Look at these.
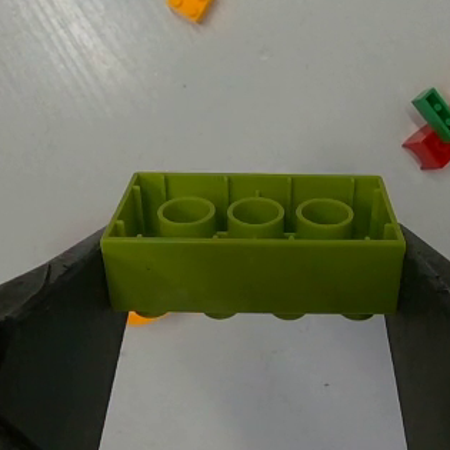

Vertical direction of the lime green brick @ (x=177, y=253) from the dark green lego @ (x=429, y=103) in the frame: down
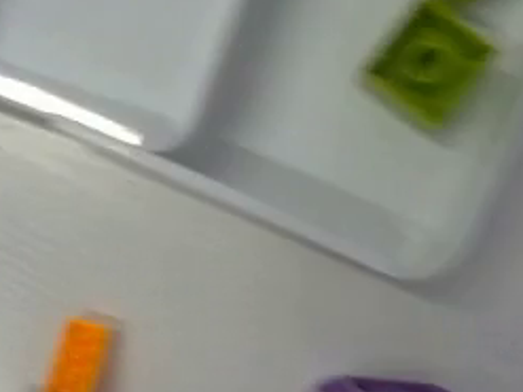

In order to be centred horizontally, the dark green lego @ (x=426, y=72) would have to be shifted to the left.
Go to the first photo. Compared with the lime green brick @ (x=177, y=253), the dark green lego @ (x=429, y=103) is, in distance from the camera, farther.
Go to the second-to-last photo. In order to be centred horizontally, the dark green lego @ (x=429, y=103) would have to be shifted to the left.
